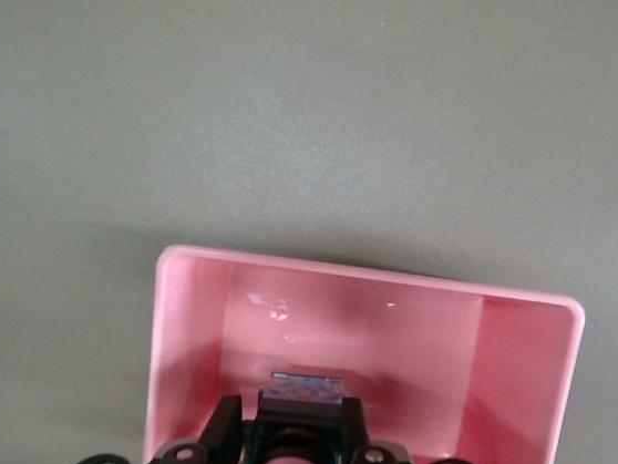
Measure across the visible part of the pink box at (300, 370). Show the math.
Physical size ~ 14.3 cm
Endpoints: (152, 350), (564, 406)
Size in the image = sqrt((564 - 152)**2 + (406 - 350)**2) = 416 px
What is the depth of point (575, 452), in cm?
22.3
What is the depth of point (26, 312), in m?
0.22
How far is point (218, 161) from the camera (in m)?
0.21
